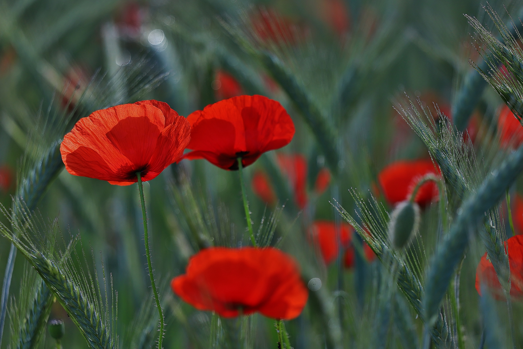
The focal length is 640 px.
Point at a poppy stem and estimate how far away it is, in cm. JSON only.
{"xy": [246, 203], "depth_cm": 36.2}
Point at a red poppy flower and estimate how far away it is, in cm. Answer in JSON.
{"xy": [242, 282], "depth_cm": 31.4}
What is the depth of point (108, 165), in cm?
36.3
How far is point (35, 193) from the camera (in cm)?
41.4
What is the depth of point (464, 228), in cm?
31.7
